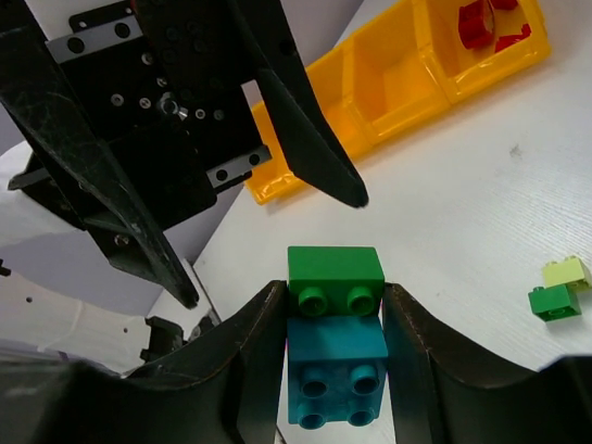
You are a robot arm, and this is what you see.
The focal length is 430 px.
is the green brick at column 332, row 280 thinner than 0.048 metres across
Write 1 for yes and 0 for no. 1
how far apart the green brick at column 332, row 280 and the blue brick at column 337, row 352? Roughly 0.022 metres.
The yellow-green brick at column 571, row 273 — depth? Roughly 0.352 metres.
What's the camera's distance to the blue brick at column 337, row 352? I'd estimate 0.130 metres.
